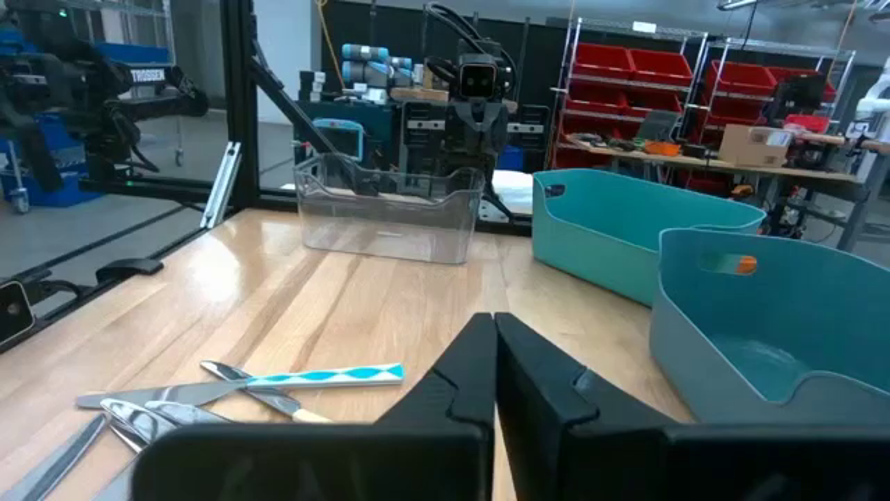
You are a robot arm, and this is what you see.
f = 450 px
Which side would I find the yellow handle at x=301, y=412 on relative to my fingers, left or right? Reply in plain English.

That's left.

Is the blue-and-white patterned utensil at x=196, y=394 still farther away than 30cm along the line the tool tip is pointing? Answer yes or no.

No.

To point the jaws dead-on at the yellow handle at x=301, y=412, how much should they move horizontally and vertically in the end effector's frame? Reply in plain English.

It's 11.4cm to the left and 16.1cm down.

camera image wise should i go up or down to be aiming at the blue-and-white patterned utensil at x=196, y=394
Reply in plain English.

Down in the wrist-cam view.

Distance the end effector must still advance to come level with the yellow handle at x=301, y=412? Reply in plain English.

I'd say 16.1cm.

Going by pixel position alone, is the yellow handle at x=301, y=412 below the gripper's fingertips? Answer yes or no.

Yes.

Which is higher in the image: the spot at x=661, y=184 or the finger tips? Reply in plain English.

The spot at x=661, y=184 is higher in the image.

